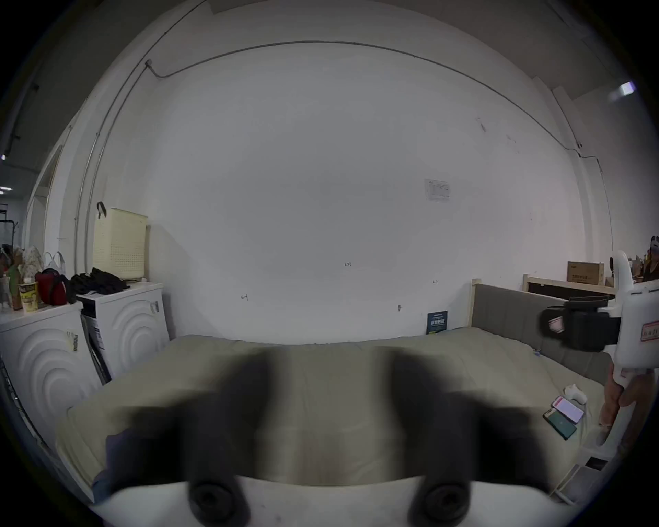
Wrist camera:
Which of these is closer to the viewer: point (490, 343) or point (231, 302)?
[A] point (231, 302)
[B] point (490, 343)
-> [B]
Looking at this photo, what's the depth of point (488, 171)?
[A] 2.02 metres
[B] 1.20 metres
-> [B]
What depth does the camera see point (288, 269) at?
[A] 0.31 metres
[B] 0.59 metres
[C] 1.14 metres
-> [C]
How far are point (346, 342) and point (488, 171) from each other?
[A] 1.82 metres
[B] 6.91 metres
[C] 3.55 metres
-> [A]
